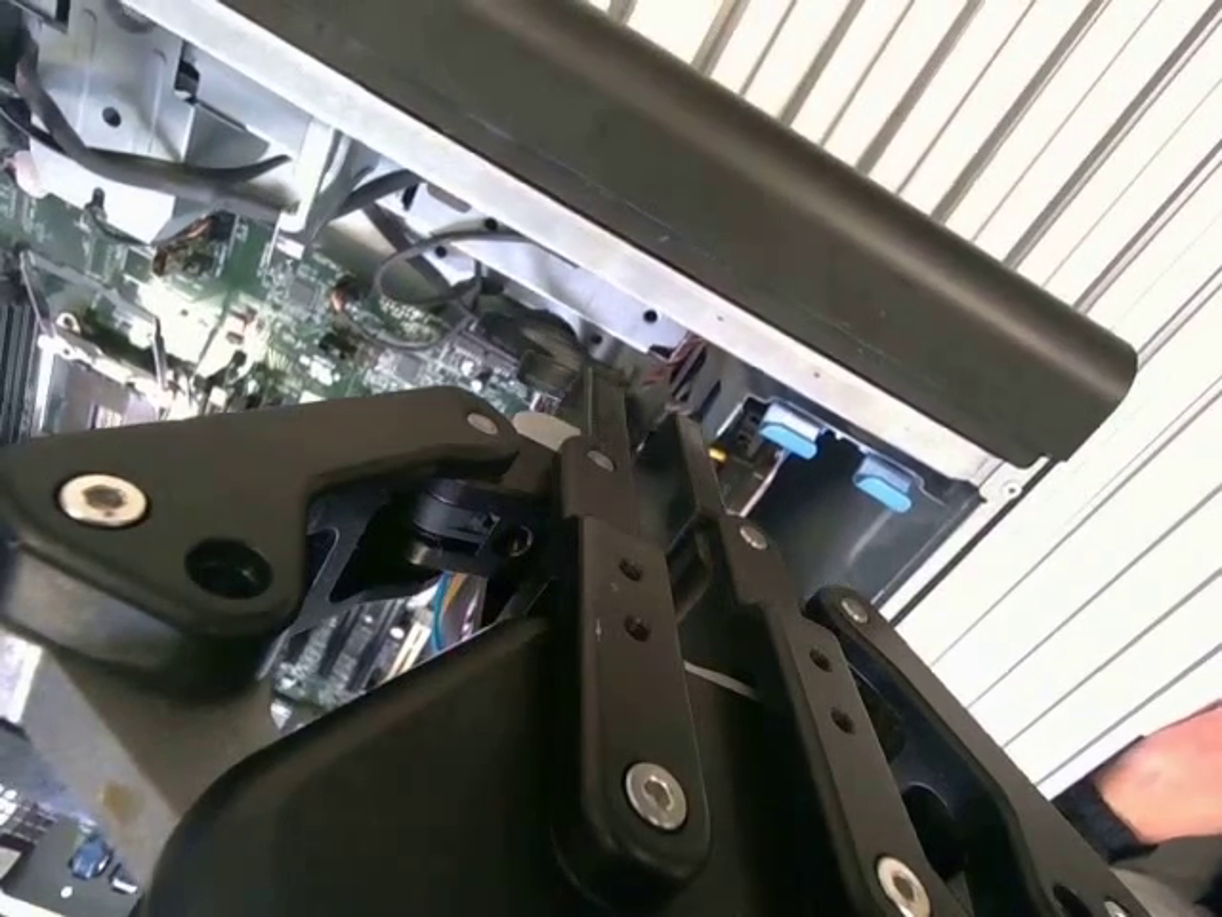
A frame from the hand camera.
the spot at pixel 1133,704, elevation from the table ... 0.0 cm
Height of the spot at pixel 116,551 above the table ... 28.8 cm
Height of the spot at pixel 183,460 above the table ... 27.3 cm
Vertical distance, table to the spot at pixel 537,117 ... 15.7 cm
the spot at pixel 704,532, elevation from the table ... 22.8 cm
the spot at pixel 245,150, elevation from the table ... 6.3 cm
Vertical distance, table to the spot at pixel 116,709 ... 29.4 cm
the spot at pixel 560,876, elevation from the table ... 29.8 cm
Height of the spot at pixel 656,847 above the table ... 29.8 cm
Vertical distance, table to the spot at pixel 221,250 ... 0.0 cm
